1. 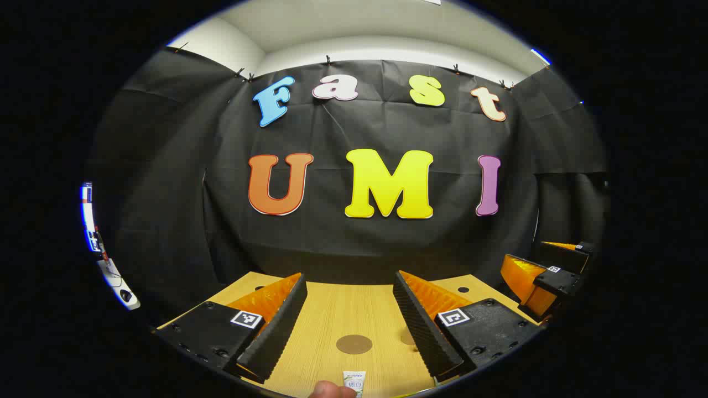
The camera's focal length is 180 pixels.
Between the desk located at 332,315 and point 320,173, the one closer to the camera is the desk located at 332,315.
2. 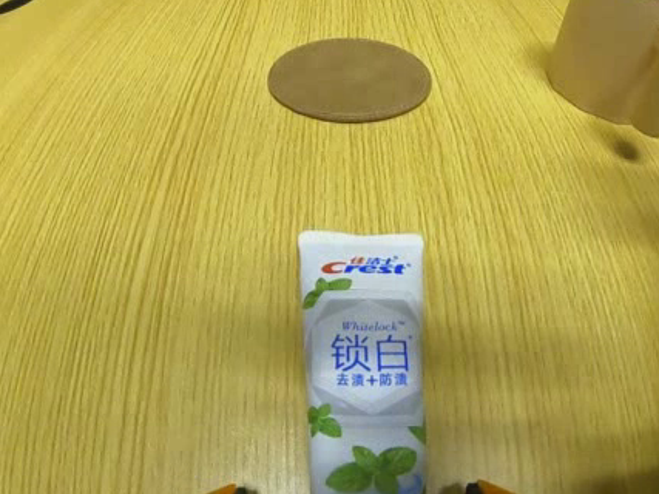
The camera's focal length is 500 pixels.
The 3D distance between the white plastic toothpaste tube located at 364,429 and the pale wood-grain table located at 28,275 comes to 14.8 cm.
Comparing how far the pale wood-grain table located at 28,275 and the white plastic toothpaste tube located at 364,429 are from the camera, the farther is the pale wood-grain table.
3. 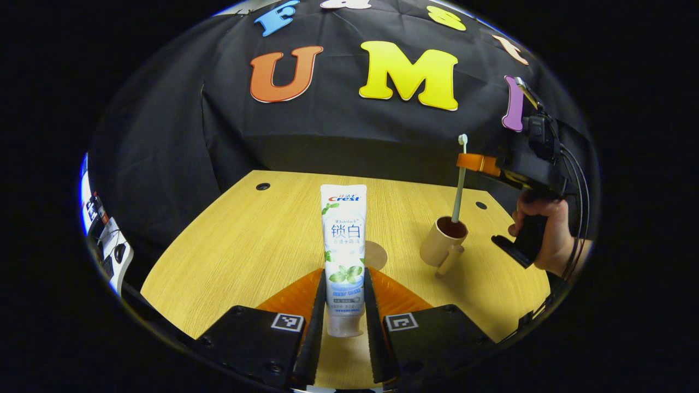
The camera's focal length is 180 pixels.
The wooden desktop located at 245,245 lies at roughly 30.4 cm from the camera.
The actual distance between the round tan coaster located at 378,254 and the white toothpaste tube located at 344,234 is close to 22.6 cm.
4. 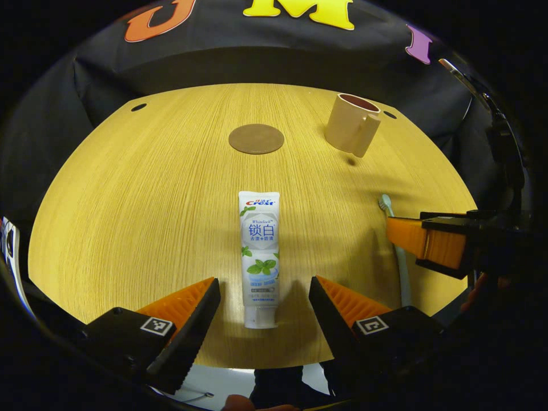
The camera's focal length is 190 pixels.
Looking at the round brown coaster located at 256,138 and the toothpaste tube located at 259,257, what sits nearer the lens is the toothpaste tube.
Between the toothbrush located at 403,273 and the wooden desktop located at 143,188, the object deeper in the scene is the wooden desktop.
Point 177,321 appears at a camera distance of 6.9 cm.
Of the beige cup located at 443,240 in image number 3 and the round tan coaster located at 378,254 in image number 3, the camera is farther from the round tan coaster.
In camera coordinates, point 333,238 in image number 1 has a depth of 64.0 cm.
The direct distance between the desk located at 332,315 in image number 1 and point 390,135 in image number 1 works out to 75.5 cm.
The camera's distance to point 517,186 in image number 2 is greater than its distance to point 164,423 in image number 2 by 6.0 cm.
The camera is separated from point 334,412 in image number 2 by 11.7 cm.
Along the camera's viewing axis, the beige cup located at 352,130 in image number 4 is 22.5 cm out.
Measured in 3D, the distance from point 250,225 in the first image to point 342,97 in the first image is 76.5 cm.
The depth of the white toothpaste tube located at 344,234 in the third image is 12.1 cm.
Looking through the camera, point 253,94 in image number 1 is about 67.5 cm away.
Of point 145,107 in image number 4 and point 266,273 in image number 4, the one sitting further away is point 145,107 in image number 4.
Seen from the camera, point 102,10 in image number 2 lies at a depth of 32.8 cm.
